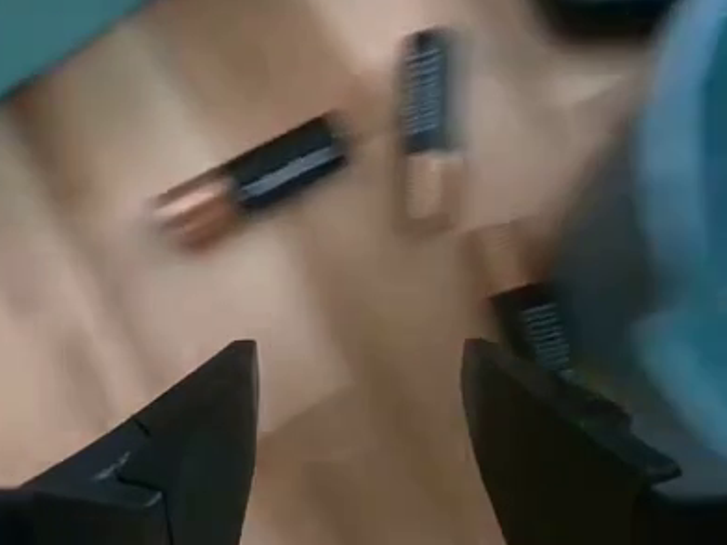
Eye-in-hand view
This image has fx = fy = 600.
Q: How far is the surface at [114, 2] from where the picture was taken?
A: 14.6 cm.
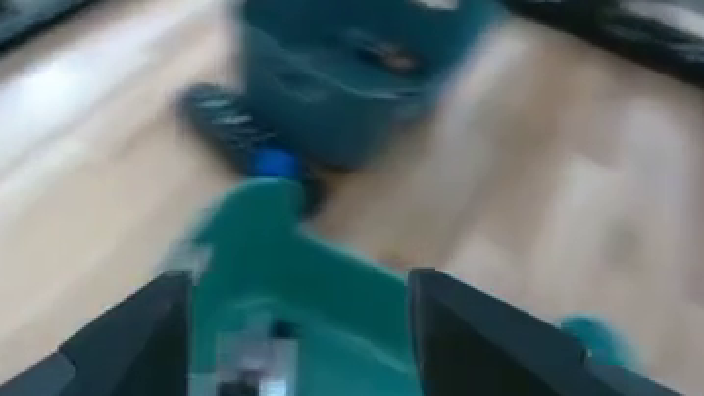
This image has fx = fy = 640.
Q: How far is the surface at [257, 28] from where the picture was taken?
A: 48.7 cm.
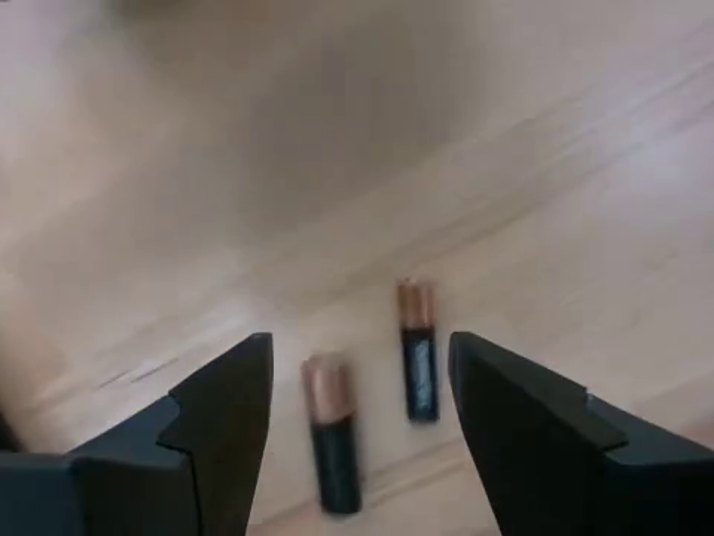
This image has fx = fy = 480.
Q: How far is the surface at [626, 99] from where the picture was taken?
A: 13.4 cm.
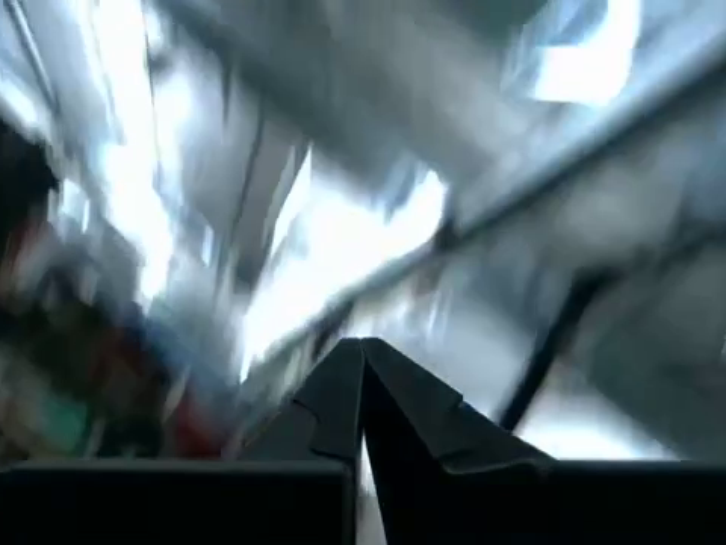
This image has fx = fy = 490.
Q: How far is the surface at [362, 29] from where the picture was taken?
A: 137.4 cm.
